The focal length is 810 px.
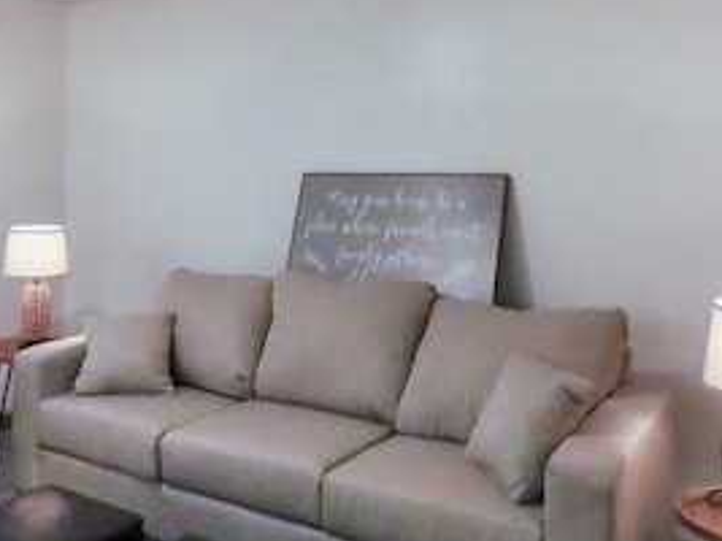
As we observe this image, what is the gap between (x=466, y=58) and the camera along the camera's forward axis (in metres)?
3.49

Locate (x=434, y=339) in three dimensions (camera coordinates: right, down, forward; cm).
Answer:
(24, 24, 313)

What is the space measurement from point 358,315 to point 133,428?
0.96 metres

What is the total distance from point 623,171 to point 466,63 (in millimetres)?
753

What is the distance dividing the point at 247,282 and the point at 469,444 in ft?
4.13

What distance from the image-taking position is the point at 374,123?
369 cm

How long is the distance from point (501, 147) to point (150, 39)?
2.00m

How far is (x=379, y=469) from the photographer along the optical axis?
2668mm

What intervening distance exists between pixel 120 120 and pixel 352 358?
2.11 m

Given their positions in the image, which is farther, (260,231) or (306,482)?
(260,231)

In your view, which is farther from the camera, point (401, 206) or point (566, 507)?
point (401, 206)

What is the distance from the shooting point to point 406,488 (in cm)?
255

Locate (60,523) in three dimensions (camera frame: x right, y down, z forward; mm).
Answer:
(-860, 721, 2260)

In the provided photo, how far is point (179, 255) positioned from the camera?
13.9ft

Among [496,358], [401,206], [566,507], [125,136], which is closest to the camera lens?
[566,507]

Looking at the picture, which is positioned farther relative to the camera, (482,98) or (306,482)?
(482,98)

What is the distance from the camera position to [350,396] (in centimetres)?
316

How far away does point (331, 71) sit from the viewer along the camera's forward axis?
12.3ft

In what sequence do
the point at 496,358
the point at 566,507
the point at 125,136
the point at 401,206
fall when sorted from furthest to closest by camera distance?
the point at 125,136, the point at 401,206, the point at 496,358, the point at 566,507

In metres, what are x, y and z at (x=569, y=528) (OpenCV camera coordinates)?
(0.51, 0.66, 2.32)

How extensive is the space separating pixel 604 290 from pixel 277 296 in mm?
1266

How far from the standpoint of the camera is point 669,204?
3217 millimetres

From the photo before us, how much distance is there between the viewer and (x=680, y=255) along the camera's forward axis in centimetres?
322
